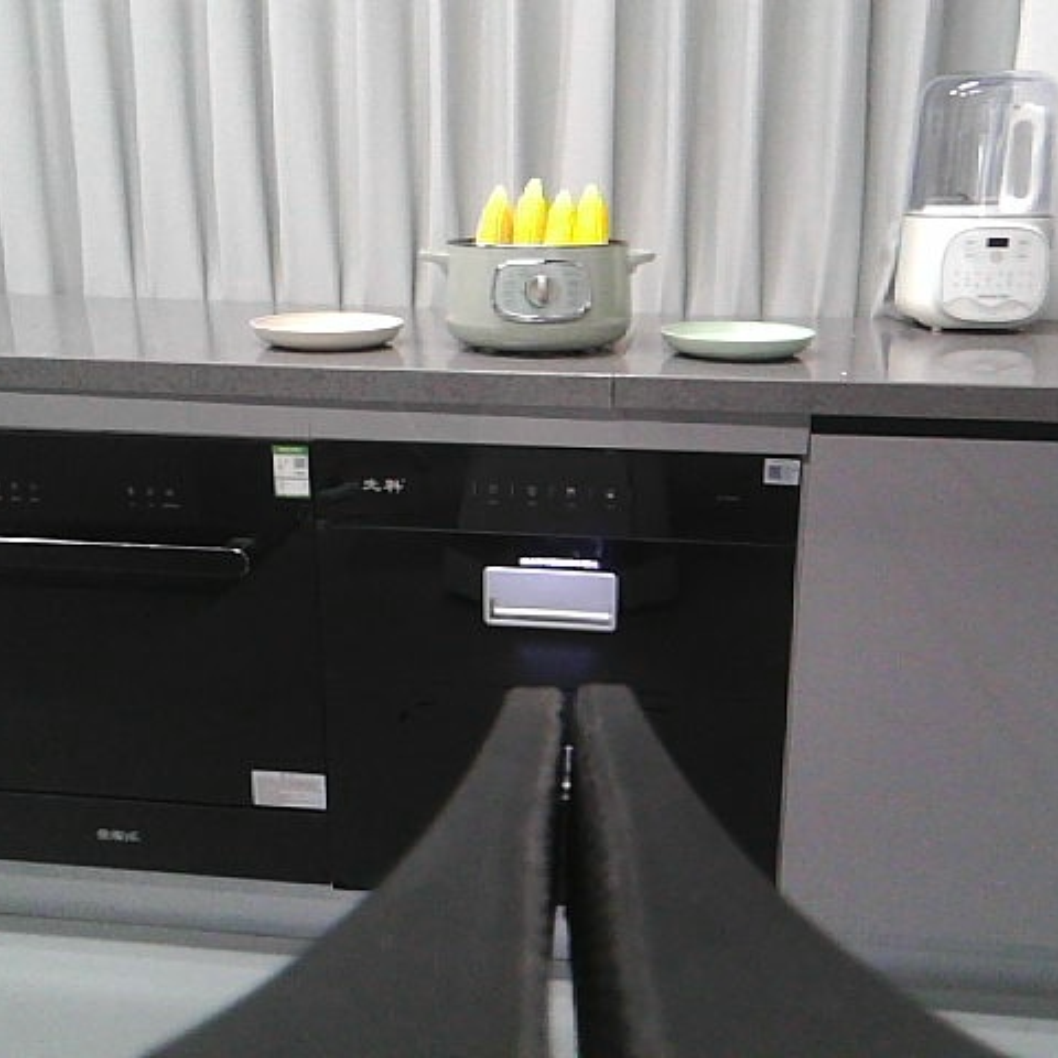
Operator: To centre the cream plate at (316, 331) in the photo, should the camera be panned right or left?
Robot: Left
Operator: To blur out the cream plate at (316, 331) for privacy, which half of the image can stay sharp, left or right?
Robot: Right
